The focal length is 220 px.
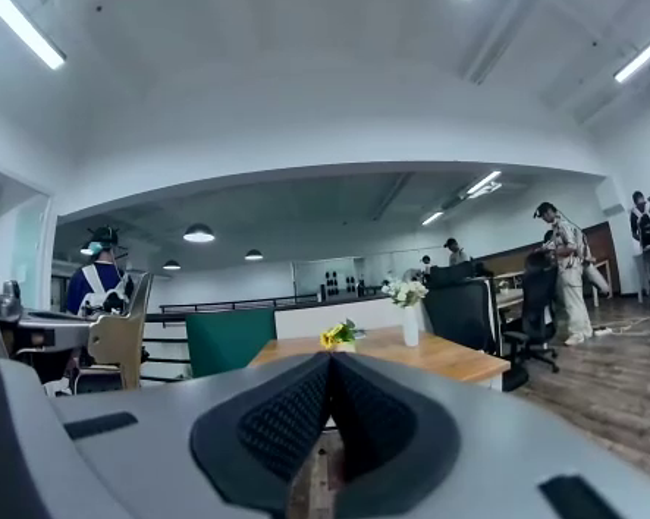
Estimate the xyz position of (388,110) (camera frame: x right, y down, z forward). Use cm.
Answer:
(64.4, -152.3, 194.3)

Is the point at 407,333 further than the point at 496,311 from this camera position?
No

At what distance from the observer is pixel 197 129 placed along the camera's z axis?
1886mm

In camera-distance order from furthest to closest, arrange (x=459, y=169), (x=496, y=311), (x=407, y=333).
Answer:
(x=459, y=169) > (x=496, y=311) > (x=407, y=333)

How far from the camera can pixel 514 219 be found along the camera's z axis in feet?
14.107

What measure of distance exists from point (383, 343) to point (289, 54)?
3.054 m

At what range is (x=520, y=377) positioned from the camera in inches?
36.88

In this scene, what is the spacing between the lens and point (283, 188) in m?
4.912

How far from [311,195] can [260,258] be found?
2495mm

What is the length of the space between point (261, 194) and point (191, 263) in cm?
372.5

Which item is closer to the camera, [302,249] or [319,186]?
[319,186]

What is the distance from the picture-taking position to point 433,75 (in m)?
2.019

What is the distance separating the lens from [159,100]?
191.1 centimetres

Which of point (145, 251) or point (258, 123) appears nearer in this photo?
point (258, 123)

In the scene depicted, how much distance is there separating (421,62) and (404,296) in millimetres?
2934

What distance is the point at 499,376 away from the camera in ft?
1.973

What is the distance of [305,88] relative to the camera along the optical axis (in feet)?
6.442

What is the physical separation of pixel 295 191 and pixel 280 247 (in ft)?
6.532

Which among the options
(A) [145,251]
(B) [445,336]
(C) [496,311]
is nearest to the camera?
(B) [445,336]

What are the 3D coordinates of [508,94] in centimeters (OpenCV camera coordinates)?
(251.7, -223.4, 201.9)

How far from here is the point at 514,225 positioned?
4.312 meters

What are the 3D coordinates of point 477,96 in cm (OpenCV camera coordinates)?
(190.3, -202.1, 200.5)

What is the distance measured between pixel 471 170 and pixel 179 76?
3626 millimetres
